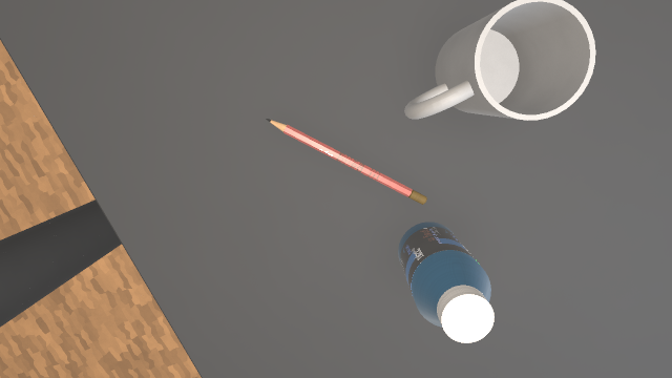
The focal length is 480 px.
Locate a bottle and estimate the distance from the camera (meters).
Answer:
(446,281), 0.287 meters

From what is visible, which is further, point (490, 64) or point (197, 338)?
point (197, 338)

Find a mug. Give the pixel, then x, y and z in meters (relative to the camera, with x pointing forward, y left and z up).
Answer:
(513, 63), at (0.355, -0.133, 0.094)

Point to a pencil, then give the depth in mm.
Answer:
(350, 162), 368 mm

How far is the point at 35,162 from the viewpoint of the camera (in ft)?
3.597

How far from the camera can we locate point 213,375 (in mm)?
410

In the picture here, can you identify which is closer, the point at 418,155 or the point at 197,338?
the point at 418,155

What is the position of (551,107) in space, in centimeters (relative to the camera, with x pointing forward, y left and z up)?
(26.8, -12.2, 4.6)

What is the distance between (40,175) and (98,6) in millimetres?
912

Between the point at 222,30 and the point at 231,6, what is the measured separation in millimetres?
19

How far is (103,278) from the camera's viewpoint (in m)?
1.150

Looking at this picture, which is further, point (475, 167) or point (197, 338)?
point (197, 338)

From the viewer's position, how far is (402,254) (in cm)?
36.4

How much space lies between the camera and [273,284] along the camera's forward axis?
1.293 ft

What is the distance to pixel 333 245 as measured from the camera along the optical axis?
38.7 centimetres

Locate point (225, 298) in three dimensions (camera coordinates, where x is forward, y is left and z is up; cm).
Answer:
(39.7, 9.2, -9.2)

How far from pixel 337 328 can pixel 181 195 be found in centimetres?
16.9

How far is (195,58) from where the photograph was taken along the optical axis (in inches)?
14.16

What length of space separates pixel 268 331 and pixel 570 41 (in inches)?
12.17

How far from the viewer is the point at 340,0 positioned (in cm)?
35.1
